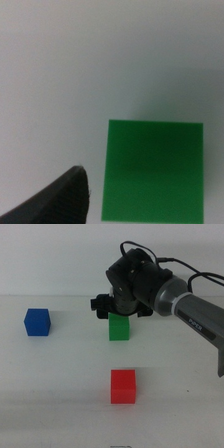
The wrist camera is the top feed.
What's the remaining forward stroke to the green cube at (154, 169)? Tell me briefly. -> 0.9 inches more.
